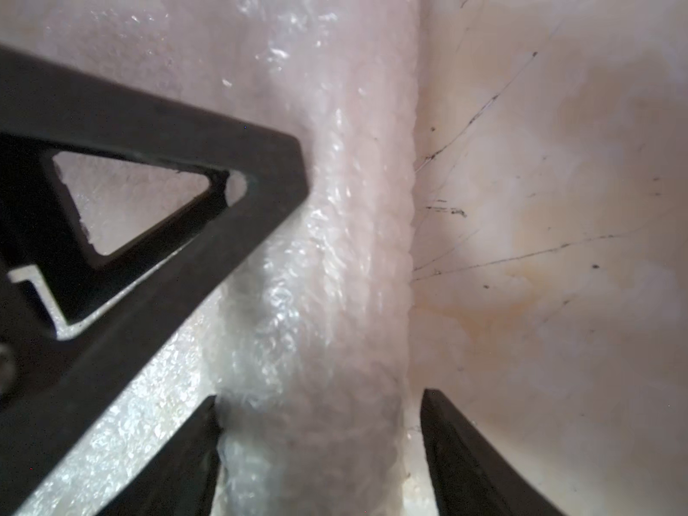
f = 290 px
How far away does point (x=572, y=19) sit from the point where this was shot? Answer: 12cm
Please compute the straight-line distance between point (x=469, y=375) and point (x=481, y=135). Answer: 9cm
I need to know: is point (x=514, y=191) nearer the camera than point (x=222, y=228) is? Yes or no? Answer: No
